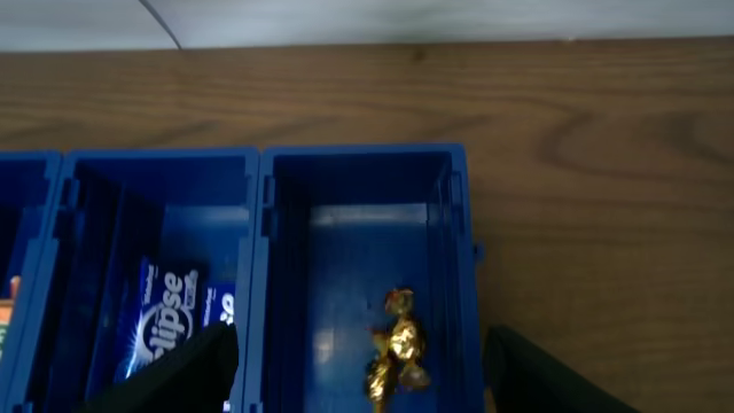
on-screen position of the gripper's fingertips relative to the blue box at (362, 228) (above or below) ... Below
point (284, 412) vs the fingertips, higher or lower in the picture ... Lower
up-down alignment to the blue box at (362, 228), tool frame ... Down by 5.6 cm
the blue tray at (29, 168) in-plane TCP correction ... Left by 17.6 cm, up by 0.2 cm
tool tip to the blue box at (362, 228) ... 15.2 cm
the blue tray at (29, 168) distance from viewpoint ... 19.2 cm
